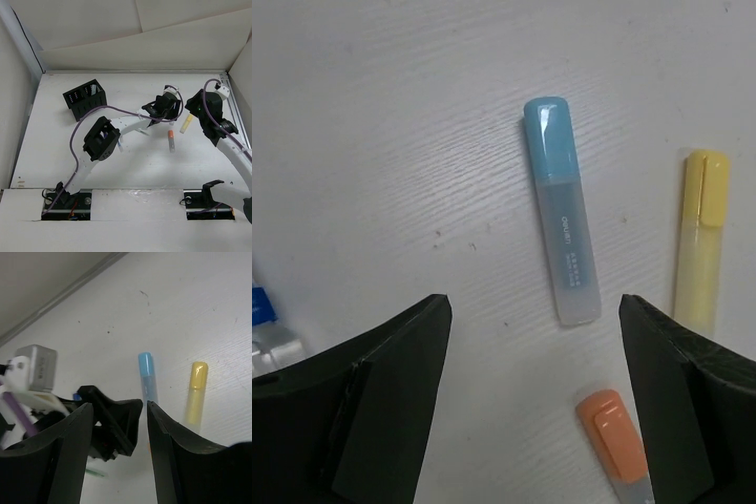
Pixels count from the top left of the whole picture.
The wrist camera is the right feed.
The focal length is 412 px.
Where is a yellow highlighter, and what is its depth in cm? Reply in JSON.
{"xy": [701, 242], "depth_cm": 23.3}
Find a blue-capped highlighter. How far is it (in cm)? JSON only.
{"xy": [563, 224], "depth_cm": 20.9}
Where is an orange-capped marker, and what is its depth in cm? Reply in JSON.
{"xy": [612, 431], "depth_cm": 21.2}
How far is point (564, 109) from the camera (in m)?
0.21
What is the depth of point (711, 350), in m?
0.09
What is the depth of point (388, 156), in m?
0.21
